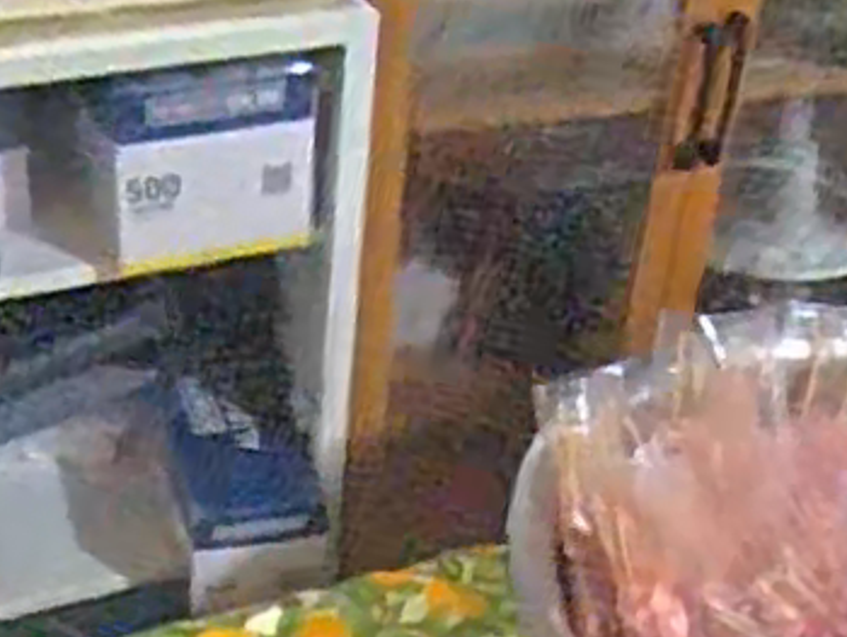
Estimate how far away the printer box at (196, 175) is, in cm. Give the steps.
Endpoints: (75, 145), (315, 145)
True span ≈ 17.2 cm
Span in the image = 315 - 75 = 240 px
Focal length ≈ 1440 px
Distance = focal length · true span / span in the image = 1440 · 17.2 / 240 = 103.2 cm
